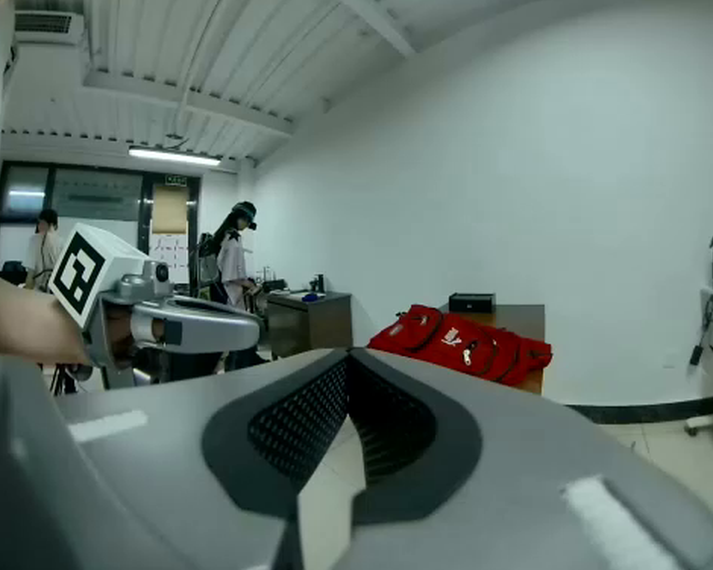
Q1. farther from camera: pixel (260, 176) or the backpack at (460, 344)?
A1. Looks like pixel (260, 176).

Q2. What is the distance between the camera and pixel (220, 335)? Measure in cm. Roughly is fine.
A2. Roughly 17 centimeters from the viewpoint.

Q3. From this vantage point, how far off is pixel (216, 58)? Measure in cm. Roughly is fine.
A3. Around 125 centimeters.

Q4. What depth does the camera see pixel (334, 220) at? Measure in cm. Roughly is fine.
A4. Estimated at 217 centimeters.

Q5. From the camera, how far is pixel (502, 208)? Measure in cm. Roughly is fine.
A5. It's roughly 116 centimeters from the lens.

